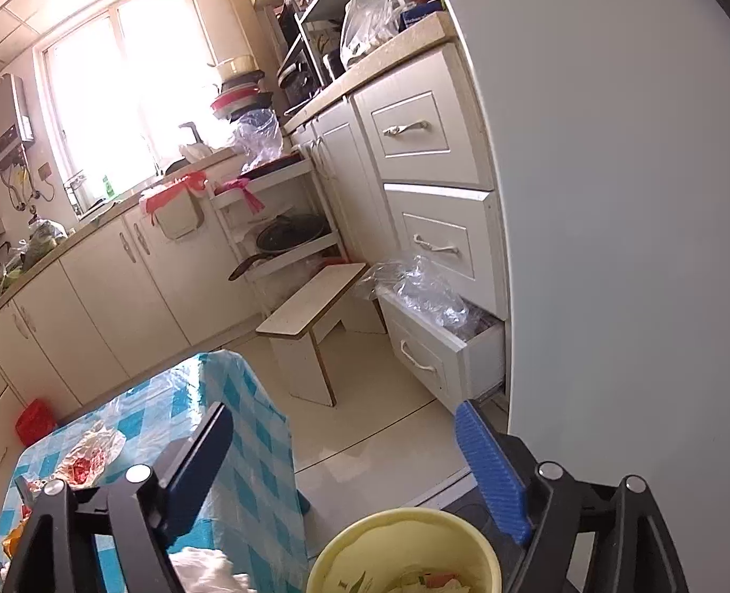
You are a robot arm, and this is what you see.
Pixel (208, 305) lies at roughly 1.280 m from the camera.
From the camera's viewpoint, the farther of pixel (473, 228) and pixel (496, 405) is pixel (496, 405).
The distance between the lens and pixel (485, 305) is 0.551 m.
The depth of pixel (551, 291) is 0.215 m.
